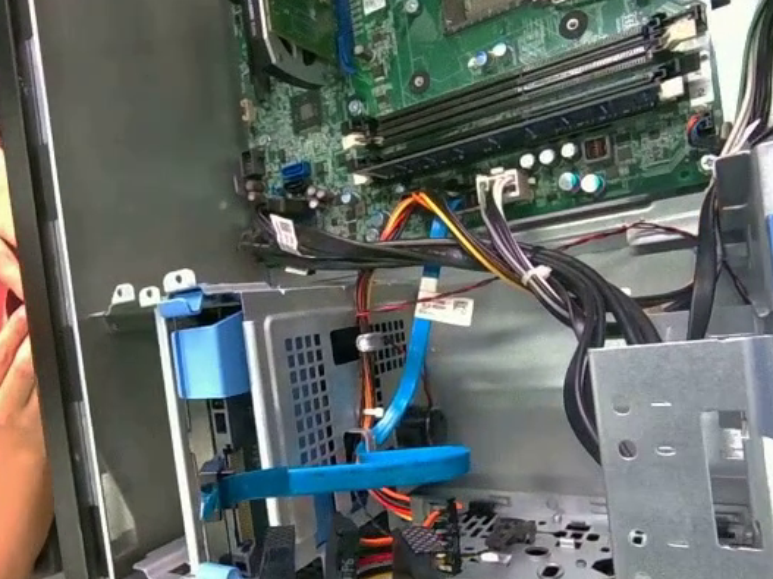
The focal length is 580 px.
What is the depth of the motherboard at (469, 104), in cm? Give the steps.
Real span ≈ 25.1 cm
Endpoints: (241, 104), (719, 104)
Apparent span = 719 - 241 = 478 px
Depth = focal length × real span / apparent span = 580 × 25.1 / 478 = 30.5 cm
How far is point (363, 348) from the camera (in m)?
0.264
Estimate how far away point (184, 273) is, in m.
0.212
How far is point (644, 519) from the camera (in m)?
0.128
